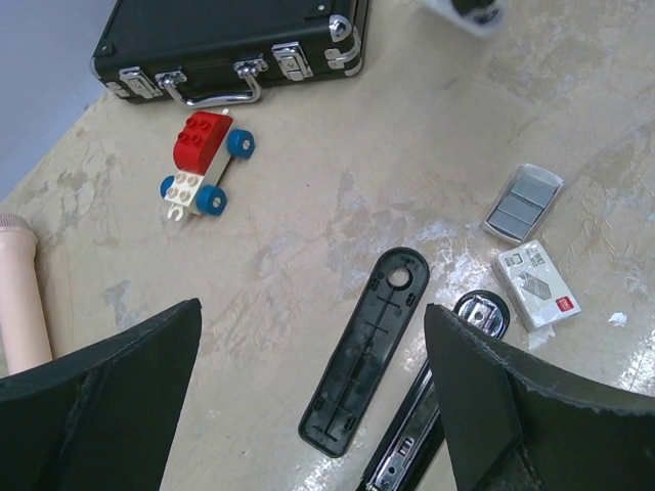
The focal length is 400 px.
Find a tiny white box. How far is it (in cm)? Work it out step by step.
Pixel: (528, 275)
Edge pixels: (515, 249), (555, 321)
Span in pixels = sqrt((555 - 515)^2 + (321 - 249)^2) = 82 px
True span ≈ 5.3 cm
Depth = focal length * true span / span in pixels = 400 * 5.3 / 82 = 25.9 cm
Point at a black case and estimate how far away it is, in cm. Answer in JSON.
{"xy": [201, 53], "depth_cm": 38.5}
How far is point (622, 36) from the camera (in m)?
0.325
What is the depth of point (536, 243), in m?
0.269
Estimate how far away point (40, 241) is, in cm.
44.0
